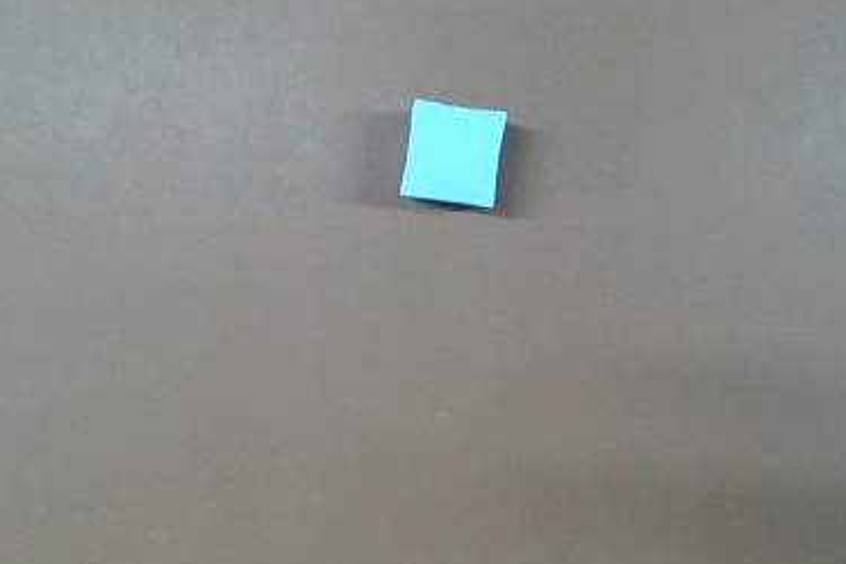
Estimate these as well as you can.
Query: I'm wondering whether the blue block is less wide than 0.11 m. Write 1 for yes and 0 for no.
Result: 1
